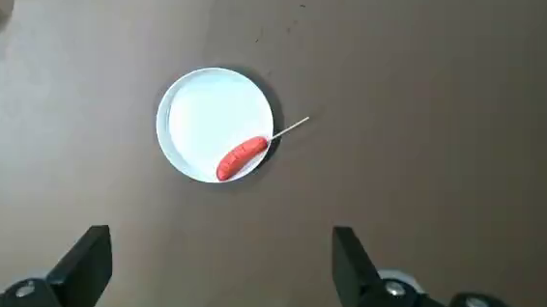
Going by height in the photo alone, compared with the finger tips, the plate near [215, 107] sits higher.
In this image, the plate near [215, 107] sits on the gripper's left.
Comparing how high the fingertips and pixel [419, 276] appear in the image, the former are higher.
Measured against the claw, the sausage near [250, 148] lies right.
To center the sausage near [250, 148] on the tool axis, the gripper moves 0.6 inches right and 2.7 inches down.
